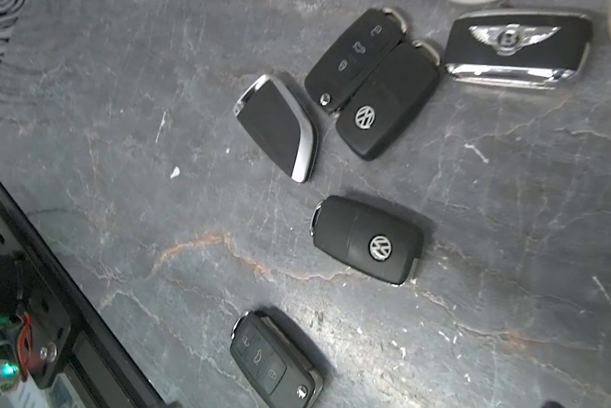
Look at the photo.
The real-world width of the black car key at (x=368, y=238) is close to 1.3 inches.
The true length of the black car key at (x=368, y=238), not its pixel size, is 2.6 inches.
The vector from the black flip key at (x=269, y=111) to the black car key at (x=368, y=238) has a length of 4.3 inches.
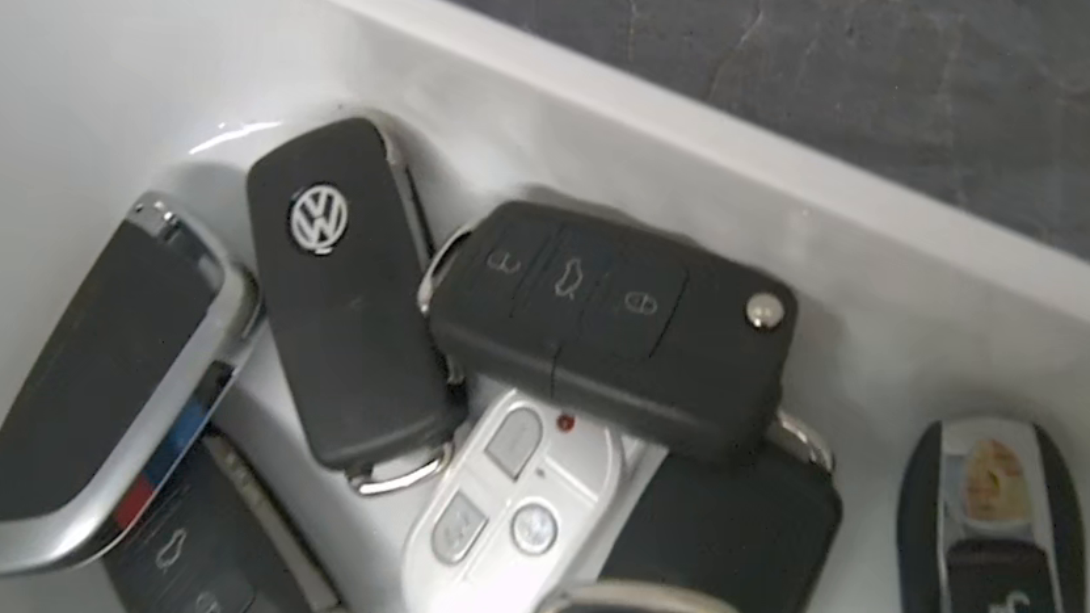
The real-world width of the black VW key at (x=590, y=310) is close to 1.3 inches.
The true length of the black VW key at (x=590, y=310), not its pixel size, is 2.5 inches.
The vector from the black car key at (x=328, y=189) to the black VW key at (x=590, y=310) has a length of 2.4 inches.
